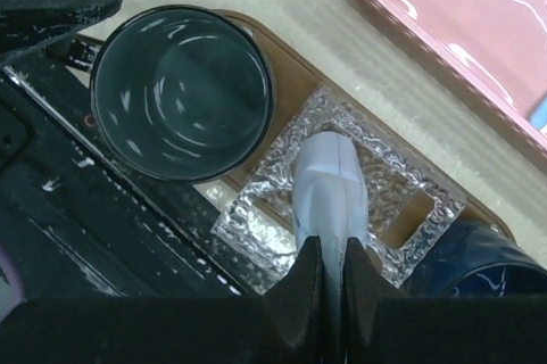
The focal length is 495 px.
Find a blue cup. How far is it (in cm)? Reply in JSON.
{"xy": [479, 260], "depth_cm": 27.2}
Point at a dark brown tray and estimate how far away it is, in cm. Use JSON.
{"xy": [291, 72], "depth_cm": 33.6}
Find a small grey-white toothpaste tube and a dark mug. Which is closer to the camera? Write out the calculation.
Small grey-white toothpaste tube: at (328, 184), depth ≈ 17.3 cm
Dark mug: at (182, 93), depth ≈ 32.2 cm
Comparison: 17.3 < 32.2
Answer: small grey-white toothpaste tube
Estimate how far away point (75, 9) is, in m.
0.11
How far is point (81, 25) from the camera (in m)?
0.12
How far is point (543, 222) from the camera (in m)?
0.39
